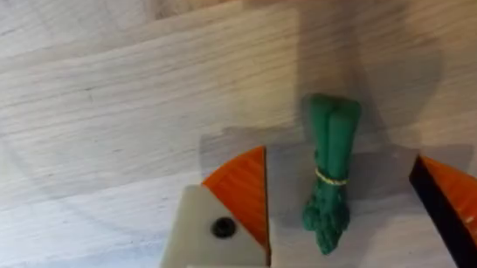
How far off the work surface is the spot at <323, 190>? About 2.1 cm
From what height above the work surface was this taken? About 18.6 cm
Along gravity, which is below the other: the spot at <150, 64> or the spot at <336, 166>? The spot at <150, 64>
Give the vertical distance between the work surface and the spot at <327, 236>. About 2.9 cm
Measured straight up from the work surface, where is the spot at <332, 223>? About 2.7 cm
